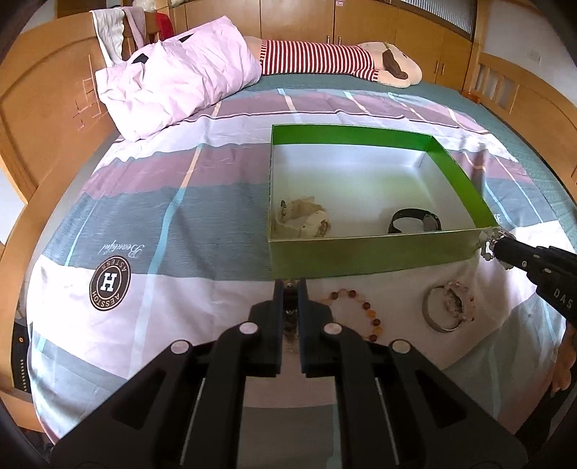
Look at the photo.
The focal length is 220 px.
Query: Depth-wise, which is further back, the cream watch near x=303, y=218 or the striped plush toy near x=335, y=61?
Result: The striped plush toy
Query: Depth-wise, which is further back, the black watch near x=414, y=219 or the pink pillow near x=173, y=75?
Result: The pink pillow
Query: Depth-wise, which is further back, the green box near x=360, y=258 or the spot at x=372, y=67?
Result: The spot at x=372, y=67
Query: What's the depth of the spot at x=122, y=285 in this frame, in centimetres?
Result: 21.9 centimetres
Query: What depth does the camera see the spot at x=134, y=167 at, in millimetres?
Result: 372 millimetres
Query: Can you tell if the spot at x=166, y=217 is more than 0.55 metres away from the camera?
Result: No
